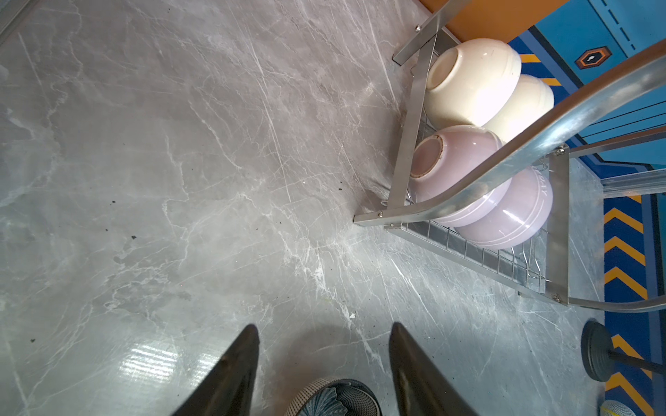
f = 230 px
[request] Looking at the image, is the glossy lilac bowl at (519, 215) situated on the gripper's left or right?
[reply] Right
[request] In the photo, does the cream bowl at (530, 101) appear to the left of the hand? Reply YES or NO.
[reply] NO
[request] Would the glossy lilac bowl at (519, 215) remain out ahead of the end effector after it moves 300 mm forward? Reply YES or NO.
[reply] NO
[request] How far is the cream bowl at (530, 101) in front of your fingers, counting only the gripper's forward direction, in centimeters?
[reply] 23.8 cm
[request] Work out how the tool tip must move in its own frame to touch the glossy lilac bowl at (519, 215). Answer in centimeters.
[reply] Right 20.9 cm, down 3.6 cm, forward 15.7 cm
